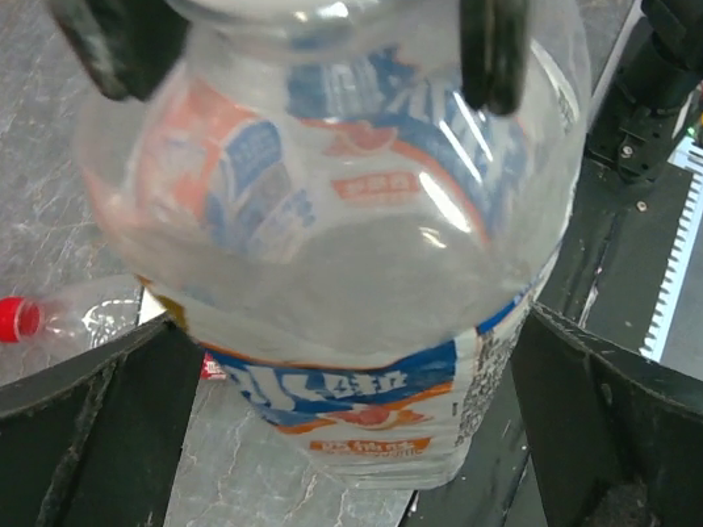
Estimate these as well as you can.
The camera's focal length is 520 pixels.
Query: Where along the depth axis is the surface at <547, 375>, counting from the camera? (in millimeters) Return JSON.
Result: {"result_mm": 118}
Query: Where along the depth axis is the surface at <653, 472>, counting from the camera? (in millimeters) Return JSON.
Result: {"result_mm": 76}
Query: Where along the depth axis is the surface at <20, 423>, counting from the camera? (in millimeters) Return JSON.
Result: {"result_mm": 69}
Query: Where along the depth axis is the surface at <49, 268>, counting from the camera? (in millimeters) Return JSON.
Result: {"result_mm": 409}
